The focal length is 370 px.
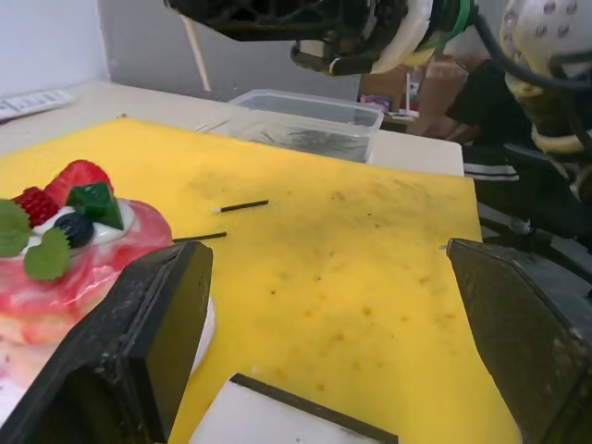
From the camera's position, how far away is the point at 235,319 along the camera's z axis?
8.73 inches

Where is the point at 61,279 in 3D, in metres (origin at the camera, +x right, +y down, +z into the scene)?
(-0.092, 0.022, 0.140)

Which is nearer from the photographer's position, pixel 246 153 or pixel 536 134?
pixel 536 134

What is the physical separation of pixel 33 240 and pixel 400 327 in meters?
0.198

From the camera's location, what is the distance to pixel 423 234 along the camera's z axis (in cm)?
32.1

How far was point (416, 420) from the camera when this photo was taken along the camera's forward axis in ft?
0.582

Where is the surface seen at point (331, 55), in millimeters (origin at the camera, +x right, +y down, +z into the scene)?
(17, -85, 184)

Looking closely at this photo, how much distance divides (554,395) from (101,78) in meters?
0.992

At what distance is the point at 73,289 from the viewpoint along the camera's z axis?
0.464 feet

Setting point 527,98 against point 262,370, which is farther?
point 527,98

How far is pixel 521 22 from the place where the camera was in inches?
8.28

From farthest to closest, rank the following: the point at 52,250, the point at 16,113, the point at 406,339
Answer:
the point at 16,113, the point at 406,339, the point at 52,250

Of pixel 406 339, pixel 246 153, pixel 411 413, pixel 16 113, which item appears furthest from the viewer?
pixel 16 113

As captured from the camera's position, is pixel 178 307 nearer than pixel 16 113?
Yes

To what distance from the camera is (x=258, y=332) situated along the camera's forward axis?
215 millimetres

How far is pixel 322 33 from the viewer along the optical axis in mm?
166

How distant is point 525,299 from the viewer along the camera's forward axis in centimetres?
6.8

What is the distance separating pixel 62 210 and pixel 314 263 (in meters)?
0.169

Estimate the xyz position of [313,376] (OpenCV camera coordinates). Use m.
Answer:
(0.008, 0.081, 0.194)

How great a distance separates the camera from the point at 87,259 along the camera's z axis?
0.481 feet

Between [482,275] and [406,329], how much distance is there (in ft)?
0.503

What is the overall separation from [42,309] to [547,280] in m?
0.162

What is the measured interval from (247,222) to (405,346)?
16.4 cm
